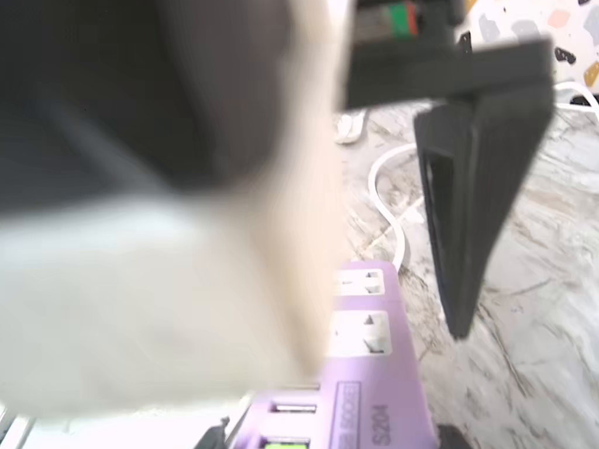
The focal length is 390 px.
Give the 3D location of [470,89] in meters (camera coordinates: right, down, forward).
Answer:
(0.040, -0.030, 0.089)

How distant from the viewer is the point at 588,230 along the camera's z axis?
39.3 cm

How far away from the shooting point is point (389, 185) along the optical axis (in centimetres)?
44.4

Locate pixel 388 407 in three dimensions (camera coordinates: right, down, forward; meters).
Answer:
(0.023, 0.044, 0.099)

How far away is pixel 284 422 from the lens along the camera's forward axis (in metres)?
0.10

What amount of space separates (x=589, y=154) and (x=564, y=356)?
0.34m

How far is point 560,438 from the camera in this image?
25.0cm

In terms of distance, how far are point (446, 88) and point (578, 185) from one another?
476 mm

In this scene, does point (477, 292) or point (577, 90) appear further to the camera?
point (577, 90)

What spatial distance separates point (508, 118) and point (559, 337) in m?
0.29

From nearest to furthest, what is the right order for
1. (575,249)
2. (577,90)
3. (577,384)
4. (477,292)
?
(477,292)
(577,384)
(575,249)
(577,90)

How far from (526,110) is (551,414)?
0.26 metres

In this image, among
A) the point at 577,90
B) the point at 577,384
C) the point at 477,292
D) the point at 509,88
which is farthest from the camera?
the point at 577,90

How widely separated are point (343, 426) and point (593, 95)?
0.79 meters

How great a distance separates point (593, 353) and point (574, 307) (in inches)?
1.68

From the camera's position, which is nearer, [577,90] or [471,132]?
[471,132]

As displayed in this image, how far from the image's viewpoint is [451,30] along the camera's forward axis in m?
0.09

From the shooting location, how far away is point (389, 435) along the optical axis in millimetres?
91

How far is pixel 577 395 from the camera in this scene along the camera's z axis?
0.884ft

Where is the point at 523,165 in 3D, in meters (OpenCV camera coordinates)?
(0.058, -0.014, 0.096)

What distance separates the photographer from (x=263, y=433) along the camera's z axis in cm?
9.5

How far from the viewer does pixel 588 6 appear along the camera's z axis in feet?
1.85

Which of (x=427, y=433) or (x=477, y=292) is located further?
(x=477, y=292)
